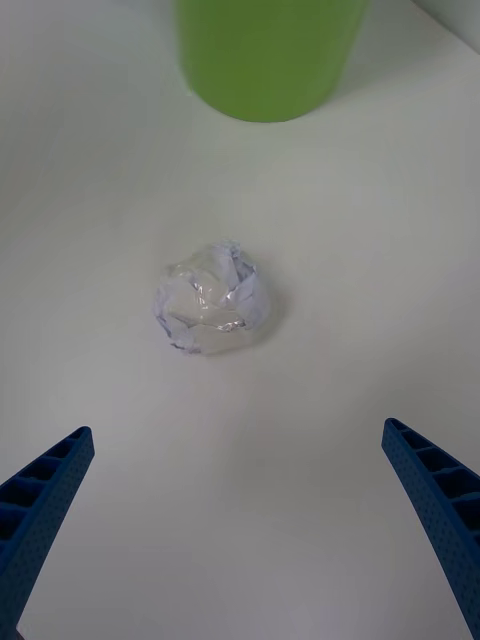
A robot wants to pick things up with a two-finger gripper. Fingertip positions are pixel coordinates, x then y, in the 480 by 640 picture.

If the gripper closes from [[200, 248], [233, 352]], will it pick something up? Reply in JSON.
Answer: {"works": true}

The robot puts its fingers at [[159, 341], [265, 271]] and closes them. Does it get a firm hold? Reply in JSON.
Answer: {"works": true}

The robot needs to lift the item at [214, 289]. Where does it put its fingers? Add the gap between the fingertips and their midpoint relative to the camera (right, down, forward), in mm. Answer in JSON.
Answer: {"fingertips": [[148, 329], [270, 279]], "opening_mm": 90, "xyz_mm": [-17, -13, 270]}

